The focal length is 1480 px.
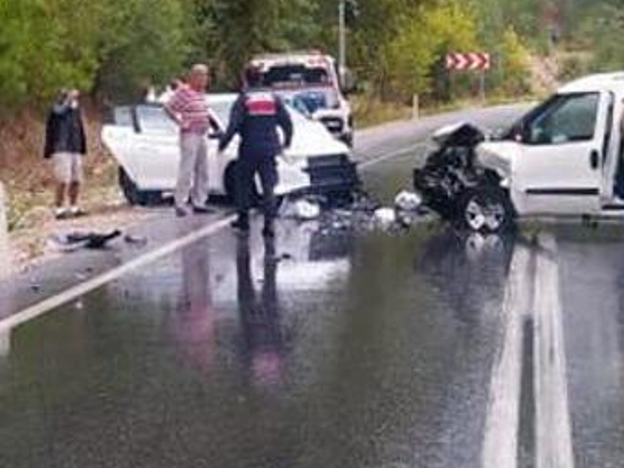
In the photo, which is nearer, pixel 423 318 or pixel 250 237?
pixel 423 318

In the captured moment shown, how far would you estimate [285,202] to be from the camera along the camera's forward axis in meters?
19.7

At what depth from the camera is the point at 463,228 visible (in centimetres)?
1706

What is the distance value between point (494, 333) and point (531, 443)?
10.5 feet

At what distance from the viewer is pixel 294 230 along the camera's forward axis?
698 inches

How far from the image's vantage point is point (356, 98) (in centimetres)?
5882

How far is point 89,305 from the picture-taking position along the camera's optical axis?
12.0 metres

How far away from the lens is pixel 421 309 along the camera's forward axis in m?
11.5

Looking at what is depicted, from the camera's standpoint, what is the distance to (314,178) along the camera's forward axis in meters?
19.6

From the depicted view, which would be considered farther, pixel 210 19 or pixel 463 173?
pixel 210 19

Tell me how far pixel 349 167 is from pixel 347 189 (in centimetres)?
31

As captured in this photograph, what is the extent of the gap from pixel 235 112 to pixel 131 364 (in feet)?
25.5

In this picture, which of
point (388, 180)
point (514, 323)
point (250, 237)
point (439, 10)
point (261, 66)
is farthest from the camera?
point (439, 10)

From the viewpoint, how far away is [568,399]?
8.17 meters

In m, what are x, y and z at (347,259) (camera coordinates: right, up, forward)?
(0.36, -0.26, 14.81)

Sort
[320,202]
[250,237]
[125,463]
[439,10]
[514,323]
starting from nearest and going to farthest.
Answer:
[125,463]
[514,323]
[250,237]
[320,202]
[439,10]

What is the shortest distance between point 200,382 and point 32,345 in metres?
1.87

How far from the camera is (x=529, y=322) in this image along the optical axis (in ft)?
35.5

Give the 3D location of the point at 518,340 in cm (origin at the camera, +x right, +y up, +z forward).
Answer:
(140, -73, 1004)

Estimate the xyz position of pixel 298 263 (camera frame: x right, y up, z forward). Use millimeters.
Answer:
(-132, -286, 14567)

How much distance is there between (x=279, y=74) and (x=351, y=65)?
78.3ft

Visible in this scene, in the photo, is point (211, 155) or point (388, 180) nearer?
point (211, 155)

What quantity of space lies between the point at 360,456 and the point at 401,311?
4.41 m
